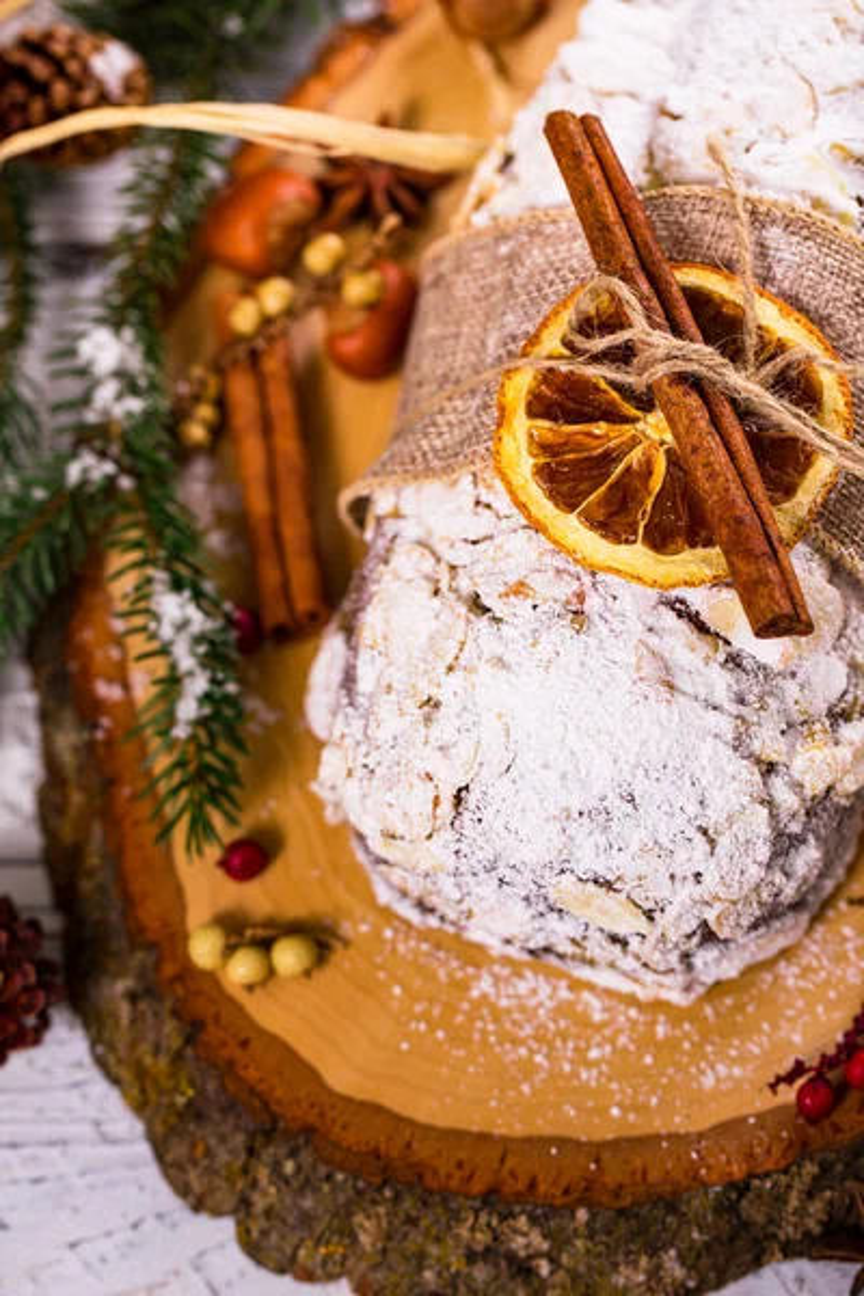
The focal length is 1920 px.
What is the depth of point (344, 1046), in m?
0.338
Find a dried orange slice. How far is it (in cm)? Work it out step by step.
Position in the image: (633, 452)
Edges: (508, 487), (845, 387)
Apparent size = sqrt((845 - 508)**2 + (487 - 387)**2) = 352 px
Real size ~ 5.4 cm
Distance = focal length * real size / apparent size = 1920 * 5.4 / 352 = 29.5 cm
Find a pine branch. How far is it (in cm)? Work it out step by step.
Position in the image: (184, 670)
Edges: (154, 484), (210, 843)
Apparent size = sqrt((210 - 154)**2 + (843 - 484)**2) = 363 px
Real size ~ 6.6 cm
Distance = focal length * real size / apparent size = 1920 * 6.6 / 363 = 34.9 cm
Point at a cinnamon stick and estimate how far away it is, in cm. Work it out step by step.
Position in the image: (681, 398)
Edges: (556, 113), (785, 631)
Apparent size = sqrt((785 - 556)**2 + (631 - 113)**2) = 566 px
Real size ~ 8.4 cm
Distance = focal length * real size / apparent size = 1920 * 8.4 / 566 = 28.5 cm
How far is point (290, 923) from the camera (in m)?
0.347
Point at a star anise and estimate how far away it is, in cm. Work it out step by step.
Position in the image: (374, 191)
Edges: (325, 193), (448, 182)
Apparent size = sqrt((448 - 325)**2 + (193 - 182)**2) = 123 px
Real size ~ 2.5 cm
Distance = focal length * real size / apparent size = 1920 * 2.5 / 123 = 39.0 cm
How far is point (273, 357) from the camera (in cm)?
38.2
